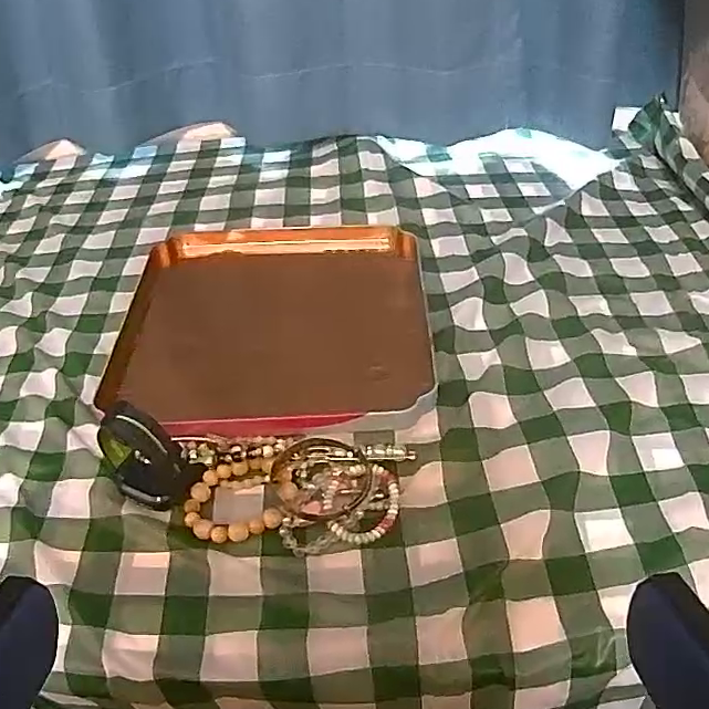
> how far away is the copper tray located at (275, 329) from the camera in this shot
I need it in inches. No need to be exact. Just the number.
22
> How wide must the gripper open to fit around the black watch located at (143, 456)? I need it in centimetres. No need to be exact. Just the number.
7
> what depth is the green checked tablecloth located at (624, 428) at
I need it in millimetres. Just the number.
444
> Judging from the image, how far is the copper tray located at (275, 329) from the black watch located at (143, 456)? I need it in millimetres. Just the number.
187
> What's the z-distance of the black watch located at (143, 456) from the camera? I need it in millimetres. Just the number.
407
